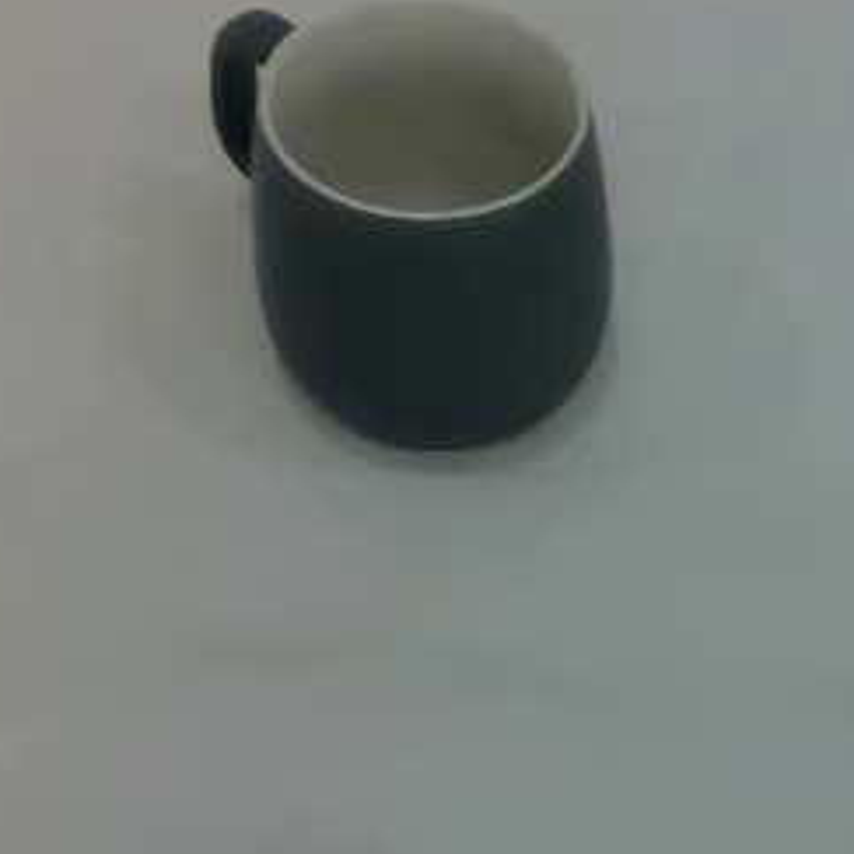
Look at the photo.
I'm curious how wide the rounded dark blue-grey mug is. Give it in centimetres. Width-wise, the rounded dark blue-grey mug comes in at 8.9 cm.
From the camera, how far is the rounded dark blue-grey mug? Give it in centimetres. In this image, the depth of the rounded dark blue-grey mug is roughly 57.9 cm.
